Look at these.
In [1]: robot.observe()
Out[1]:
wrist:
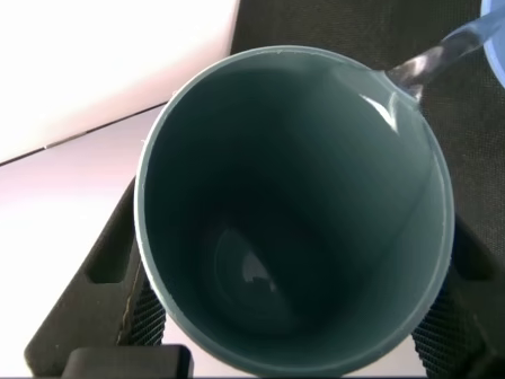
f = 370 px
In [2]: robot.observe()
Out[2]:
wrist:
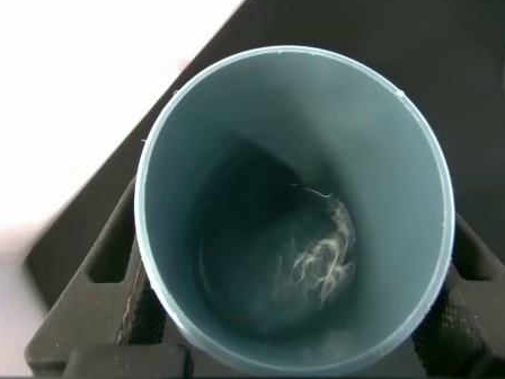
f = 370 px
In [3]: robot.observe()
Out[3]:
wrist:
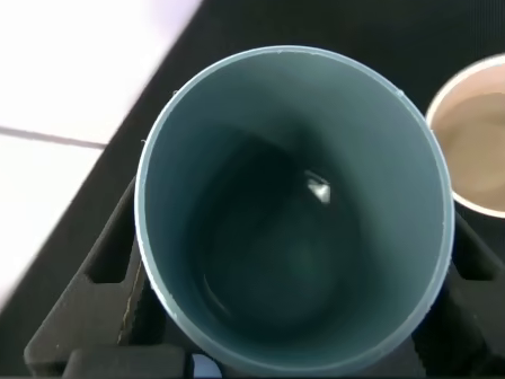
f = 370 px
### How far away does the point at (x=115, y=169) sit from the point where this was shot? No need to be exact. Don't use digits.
forty-one centimetres

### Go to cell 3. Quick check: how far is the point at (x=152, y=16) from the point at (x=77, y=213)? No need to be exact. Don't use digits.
twenty-five centimetres

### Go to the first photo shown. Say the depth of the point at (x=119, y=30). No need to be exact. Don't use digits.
thirty-three centimetres

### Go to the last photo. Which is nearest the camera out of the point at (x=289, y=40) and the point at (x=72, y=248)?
the point at (x=289, y=40)

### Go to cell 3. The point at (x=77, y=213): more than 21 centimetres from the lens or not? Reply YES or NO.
YES

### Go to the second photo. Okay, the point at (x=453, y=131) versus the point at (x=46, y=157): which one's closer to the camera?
the point at (x=453, y=131)

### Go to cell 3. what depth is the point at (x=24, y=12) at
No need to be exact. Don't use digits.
twenty-seven centimetres

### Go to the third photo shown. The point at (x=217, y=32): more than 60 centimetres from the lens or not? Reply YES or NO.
NO

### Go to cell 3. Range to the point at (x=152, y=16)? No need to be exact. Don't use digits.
thirty-four centimetres

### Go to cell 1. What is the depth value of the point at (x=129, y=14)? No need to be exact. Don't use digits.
thirty-two centimetres

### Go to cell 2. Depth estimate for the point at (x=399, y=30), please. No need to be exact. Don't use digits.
thirty-five centimetres

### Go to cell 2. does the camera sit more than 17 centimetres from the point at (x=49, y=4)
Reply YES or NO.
YES

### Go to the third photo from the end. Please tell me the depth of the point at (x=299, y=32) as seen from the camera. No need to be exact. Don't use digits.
thirty-two centimetres

